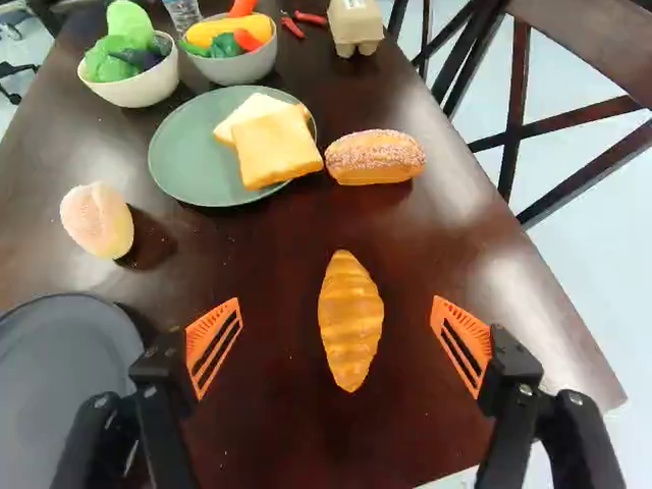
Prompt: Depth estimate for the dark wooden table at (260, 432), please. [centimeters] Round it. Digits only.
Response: 23

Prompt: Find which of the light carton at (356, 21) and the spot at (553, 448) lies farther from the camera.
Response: light carton at (356, 21)

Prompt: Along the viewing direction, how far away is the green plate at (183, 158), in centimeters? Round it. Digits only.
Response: 36

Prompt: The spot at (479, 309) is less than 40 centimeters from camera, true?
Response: Yes.

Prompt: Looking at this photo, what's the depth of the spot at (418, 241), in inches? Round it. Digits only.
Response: 12

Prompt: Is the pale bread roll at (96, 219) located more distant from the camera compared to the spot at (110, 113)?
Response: No.

